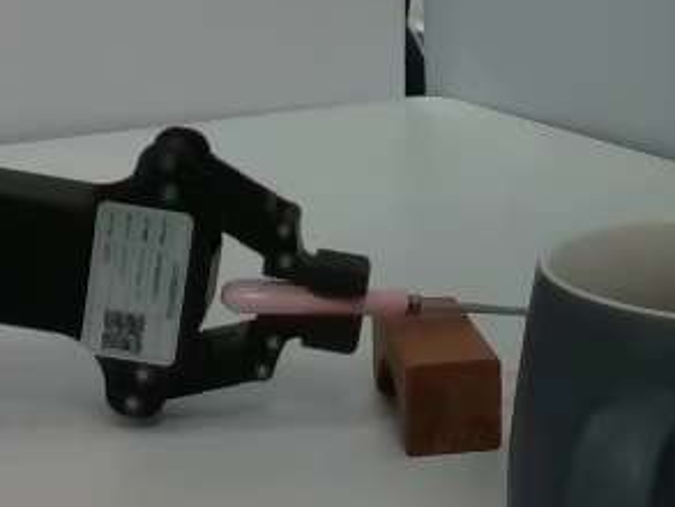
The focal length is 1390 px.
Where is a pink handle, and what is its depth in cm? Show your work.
Position in the image: (277, 300)
Edge pixels: (222, 298), (408, 298)
Size in the image = 408 - 222 = 186 px
Real size ~ 6.1 cm
Depth = focal length * real size / size in the image = 1390 * 6.1 / 186 = 45.6 cm
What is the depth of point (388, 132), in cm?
92.1
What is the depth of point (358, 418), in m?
0.46
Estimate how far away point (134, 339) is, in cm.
43.5
